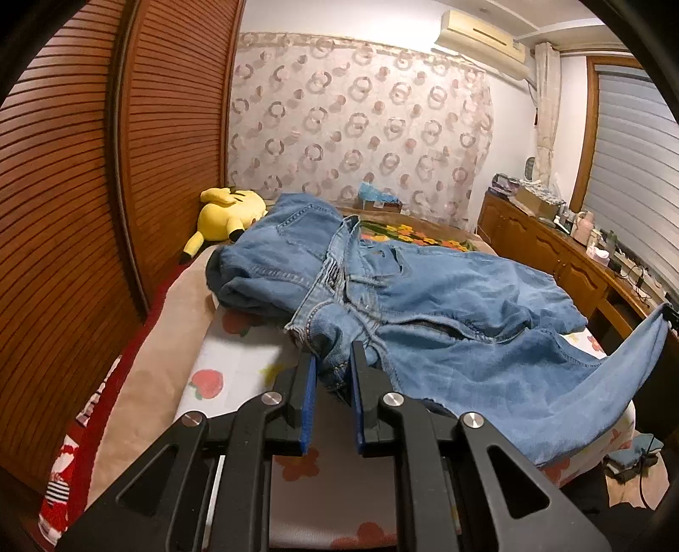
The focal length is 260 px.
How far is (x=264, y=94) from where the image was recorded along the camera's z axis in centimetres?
148.9

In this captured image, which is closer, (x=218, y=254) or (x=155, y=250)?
(x=218, y=254)

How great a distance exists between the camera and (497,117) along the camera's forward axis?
1.470m

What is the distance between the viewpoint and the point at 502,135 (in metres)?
1.542

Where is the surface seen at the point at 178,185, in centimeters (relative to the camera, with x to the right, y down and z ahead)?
(-48.5, -31.5, 68.5)

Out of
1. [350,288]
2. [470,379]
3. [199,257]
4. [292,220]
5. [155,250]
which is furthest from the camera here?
[199,257]

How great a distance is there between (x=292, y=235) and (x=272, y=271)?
0.102m

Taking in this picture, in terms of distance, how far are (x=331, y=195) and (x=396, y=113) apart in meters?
0.812

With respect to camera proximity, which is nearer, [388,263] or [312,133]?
[388,263]

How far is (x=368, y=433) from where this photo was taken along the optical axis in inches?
2.53

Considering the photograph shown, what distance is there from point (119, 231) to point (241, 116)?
1.572 m

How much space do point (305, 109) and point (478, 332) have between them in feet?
6.156

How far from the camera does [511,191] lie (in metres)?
1.558

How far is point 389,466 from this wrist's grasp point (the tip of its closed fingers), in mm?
109

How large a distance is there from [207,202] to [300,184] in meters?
1.118

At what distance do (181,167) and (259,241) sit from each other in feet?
2.100

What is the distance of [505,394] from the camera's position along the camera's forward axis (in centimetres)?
19.2

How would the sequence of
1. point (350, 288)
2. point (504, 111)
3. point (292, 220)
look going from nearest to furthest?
1. point (350, 288)
2. point (292, 220)
3. point (504, 111)

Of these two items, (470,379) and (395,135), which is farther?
(395,135)

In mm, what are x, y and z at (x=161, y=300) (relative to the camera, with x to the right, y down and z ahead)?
(-436, 39, 571)

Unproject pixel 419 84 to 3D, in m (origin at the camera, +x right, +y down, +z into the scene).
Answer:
(0.631, -1.454, 1.423)

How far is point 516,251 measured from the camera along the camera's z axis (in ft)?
4.863

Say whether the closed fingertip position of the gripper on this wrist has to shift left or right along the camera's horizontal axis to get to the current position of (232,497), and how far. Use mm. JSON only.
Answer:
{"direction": "left", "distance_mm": 21}

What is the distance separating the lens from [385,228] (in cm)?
122.6

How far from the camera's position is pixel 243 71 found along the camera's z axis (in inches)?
54.19

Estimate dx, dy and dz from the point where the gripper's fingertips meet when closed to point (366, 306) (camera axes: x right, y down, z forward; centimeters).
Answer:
(3.5, -1.3, 14.0)

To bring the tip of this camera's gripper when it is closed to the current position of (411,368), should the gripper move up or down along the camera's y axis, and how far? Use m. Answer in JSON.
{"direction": "down", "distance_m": 0.039}
